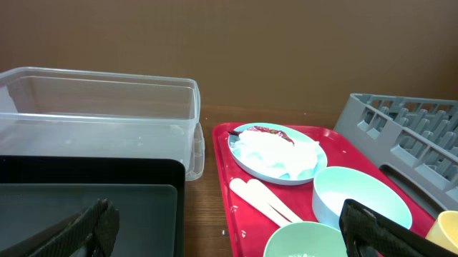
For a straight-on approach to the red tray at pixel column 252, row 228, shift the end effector 1.2 inches to the right and 6.7 inches down.
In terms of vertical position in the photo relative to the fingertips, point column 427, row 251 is further down.
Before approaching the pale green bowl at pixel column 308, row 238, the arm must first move 3.4 inches to the right and 5.8 inches down.
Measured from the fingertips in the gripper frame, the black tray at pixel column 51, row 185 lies 9.5 inches to the left, 5.3 inches down and 6.9 inches forward.
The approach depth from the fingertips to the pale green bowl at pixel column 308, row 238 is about 4.1 inches.
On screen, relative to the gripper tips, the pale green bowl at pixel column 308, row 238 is lower.
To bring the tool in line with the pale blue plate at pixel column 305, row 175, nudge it right.
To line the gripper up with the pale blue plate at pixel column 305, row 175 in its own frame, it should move 5.2 inches to the right and 6.9 inches down.
